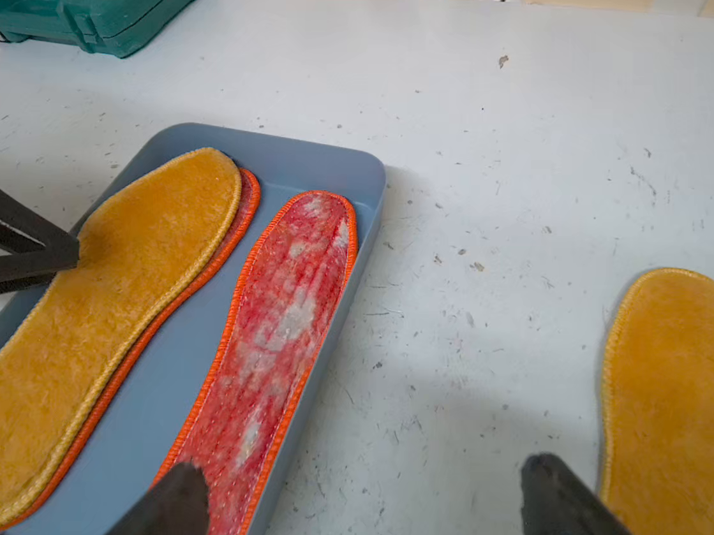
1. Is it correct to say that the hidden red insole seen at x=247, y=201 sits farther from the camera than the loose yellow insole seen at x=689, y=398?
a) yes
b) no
a)
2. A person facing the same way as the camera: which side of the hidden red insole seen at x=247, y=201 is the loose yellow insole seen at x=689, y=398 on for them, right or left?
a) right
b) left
a)
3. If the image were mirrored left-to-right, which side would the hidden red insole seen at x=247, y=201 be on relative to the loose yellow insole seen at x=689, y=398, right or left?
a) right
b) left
a)
